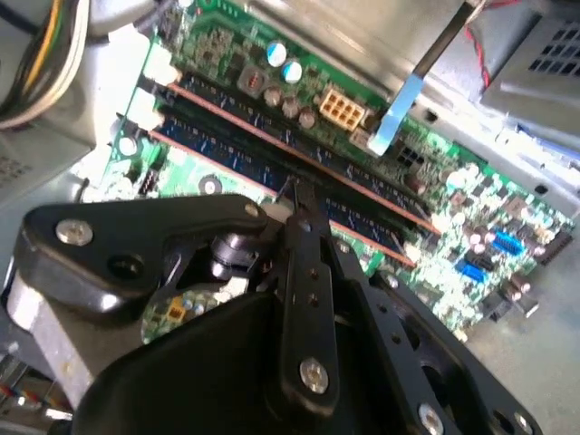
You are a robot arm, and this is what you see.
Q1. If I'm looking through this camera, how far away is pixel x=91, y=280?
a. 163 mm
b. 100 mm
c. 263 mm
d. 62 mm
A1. d. 62 mm

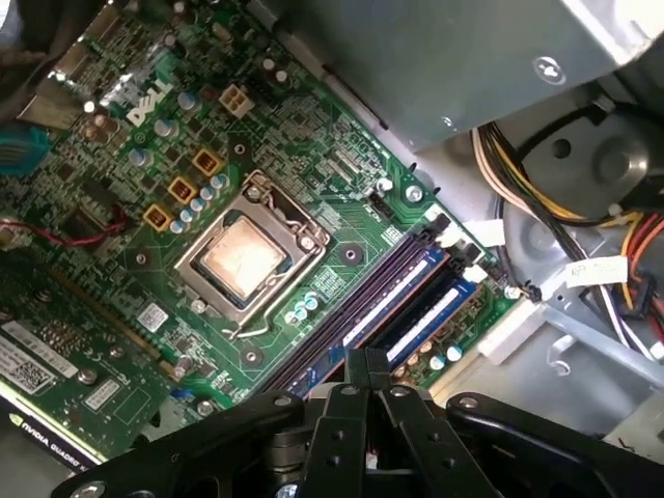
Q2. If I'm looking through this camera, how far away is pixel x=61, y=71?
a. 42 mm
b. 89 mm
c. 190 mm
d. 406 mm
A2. c. 190 mm

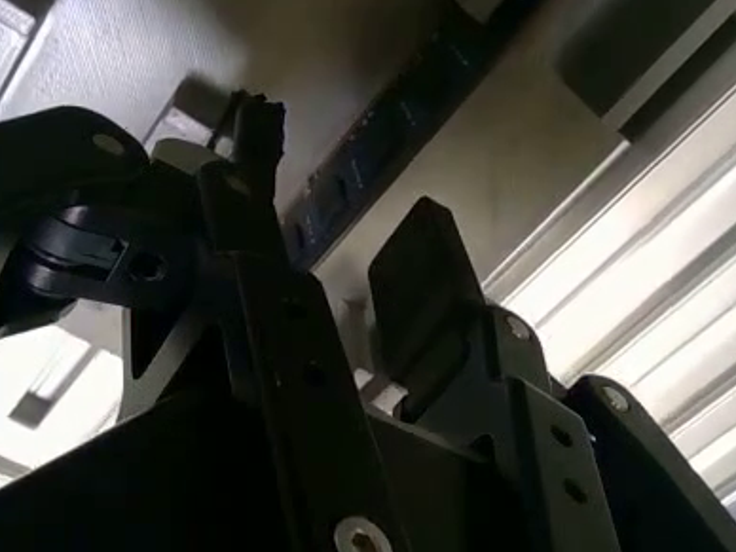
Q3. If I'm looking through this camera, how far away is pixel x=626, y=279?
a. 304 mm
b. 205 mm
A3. b. 205 mm

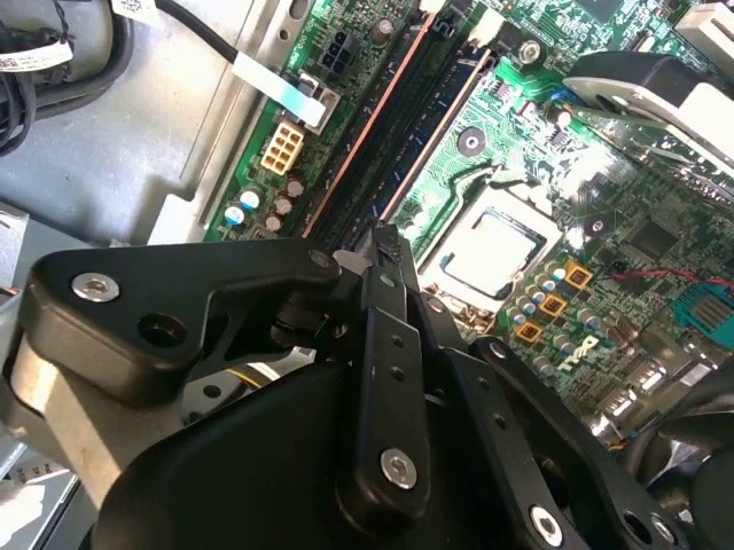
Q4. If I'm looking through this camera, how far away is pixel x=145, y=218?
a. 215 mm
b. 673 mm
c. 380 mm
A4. a. 215 mm

